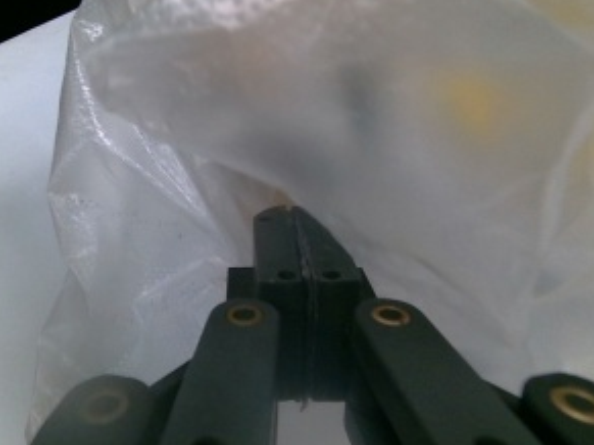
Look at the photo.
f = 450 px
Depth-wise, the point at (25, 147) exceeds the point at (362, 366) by 22.5cm.
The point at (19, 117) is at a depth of 31.9cm.
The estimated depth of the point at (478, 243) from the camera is 20.1cm.
